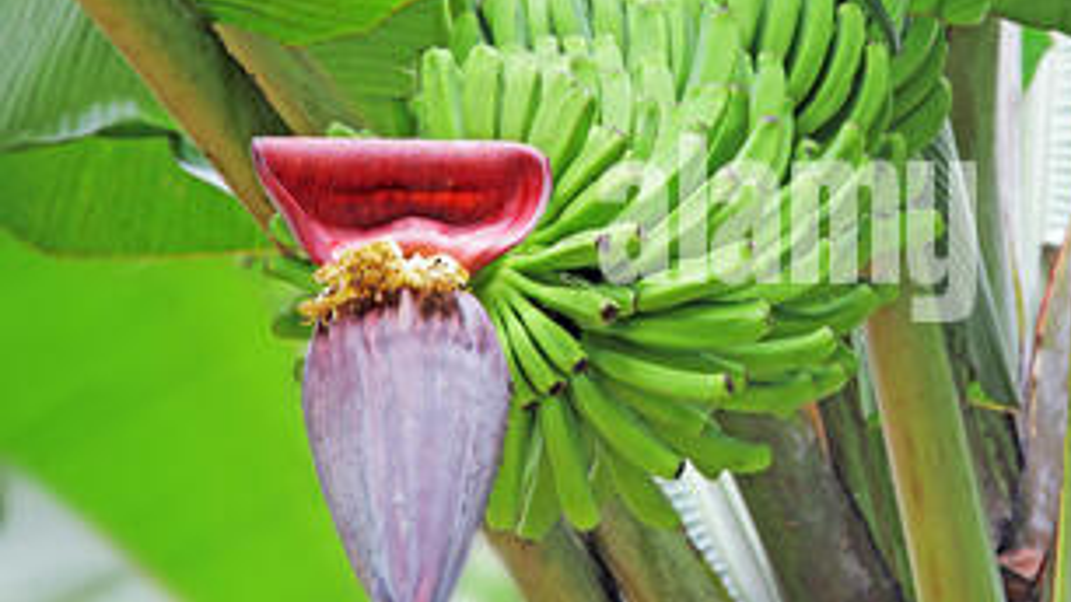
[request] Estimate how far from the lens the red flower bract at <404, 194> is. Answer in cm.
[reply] 147.4 cm
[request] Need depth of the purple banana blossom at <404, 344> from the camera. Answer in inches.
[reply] 55.5 in
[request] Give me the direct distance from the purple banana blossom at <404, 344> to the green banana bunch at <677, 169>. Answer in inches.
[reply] 8.6 in
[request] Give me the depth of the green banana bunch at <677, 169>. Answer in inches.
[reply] 60.7 in
